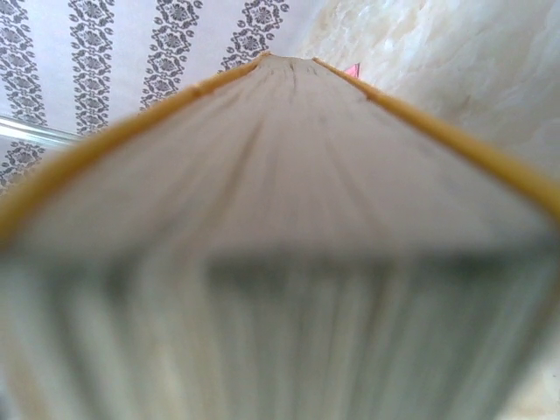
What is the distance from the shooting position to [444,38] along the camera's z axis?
0.922 ft

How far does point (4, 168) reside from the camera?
2.603 ft

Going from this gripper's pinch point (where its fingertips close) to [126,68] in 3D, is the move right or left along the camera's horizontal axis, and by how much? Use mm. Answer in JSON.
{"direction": "left", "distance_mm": 311}

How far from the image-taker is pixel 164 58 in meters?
0.664

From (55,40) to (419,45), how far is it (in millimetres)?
655

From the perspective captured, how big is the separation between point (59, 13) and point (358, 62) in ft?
1.746

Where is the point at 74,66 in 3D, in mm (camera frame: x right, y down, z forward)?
(-413, -295, 685)

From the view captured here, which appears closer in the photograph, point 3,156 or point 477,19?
point 477,19

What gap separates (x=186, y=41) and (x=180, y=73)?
0.078 metres

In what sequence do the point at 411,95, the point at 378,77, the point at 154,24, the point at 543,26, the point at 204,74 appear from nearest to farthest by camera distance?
the point at 543,26
the point at 411,95
the point at 378,77
the point at 154,24
the point at 204,74

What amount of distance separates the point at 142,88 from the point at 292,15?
14.11 inches

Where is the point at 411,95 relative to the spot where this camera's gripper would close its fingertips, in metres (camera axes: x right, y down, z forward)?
(0.116, -0.140, 0.211)

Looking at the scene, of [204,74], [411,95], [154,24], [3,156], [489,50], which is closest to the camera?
[489,50]

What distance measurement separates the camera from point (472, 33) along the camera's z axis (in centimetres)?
25.5

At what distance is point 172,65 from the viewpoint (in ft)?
2.230

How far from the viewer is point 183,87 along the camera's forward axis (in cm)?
72.9

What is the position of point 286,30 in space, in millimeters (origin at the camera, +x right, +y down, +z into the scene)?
(11, -326, 607)

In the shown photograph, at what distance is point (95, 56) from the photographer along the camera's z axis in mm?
662

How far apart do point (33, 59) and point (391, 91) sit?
708 millimetres

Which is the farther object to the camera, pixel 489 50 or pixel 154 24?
pixel 154 24

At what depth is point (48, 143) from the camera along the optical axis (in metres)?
0.845

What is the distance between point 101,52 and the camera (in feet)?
2.150

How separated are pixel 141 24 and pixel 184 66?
0.103 m

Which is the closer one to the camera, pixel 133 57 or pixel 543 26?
pixel 543 26

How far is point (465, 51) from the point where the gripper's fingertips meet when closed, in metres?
0.268

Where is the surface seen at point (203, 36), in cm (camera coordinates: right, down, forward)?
(-14.0, -32.3, 62.2)
